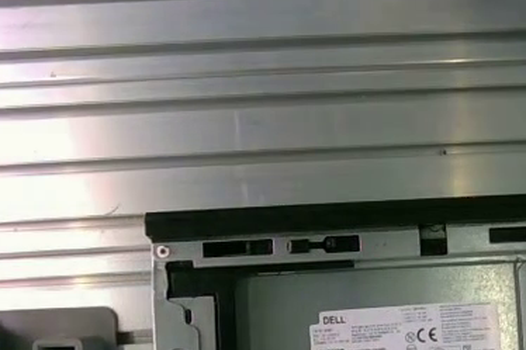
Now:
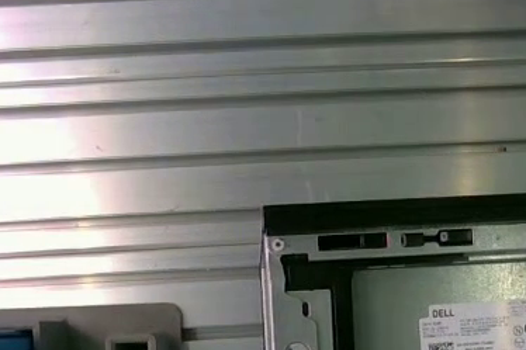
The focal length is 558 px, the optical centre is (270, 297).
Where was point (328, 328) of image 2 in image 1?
[211, 335]
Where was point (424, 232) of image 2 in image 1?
[309, 239]
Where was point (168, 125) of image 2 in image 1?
[104, 129]
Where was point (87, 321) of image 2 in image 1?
[23, 324]
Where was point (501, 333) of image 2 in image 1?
[393, 340]
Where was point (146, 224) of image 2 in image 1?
[86, 227]
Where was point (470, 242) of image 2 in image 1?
[357, 249]
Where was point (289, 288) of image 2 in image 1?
[171, 295]
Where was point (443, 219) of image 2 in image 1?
[330, 226]
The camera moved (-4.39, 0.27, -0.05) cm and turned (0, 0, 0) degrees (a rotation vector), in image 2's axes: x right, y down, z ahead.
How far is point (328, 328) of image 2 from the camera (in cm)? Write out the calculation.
Same point in image 1: (211, 335)
Lens distortion: small
With the camera's turn undone = (211, 335) rotated by (0, 0, 0) degrees = (211, 335)
Disparity in x = 211 - 328 = -117 px
Pixels from centre = 211 - 270 = -59 px
Depth = (focal length * move right - pixels from centre * move ahead) / disparity = (558 * (-4.39) - (-59) * (-0.05)) / (-117) = (-2449.62 - 2.95) / (-117) = -2452.57 / (-117) = 21.0 cm
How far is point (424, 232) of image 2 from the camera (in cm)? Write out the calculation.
Same point in image 1: (309, 239)
Lens distortion: small
With the camera's turn undone = (309, 239) rotated by (0, 0, 0) degrees = (309, 239)
Disparity in x = 309 - 424 = -115 px
Pixels from centre = 309 - 270 = 39 px
Depth = (focal length * move right - pixels from centre * move ahead) / disparity = (558 * (-4.39) - 39 * (-0.05)) / (-115) = (-2449.62 - (-1.95)) / (-115) = -2447.67 / (-115) = 21.3 cm
